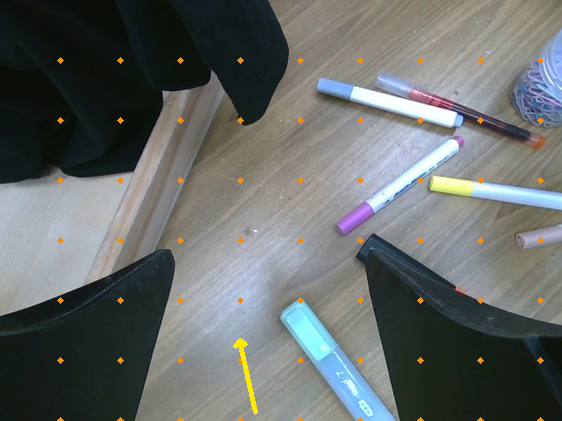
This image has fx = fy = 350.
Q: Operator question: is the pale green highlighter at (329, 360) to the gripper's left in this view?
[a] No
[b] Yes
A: [a]
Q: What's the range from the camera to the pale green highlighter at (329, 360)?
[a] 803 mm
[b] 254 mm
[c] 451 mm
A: [b]
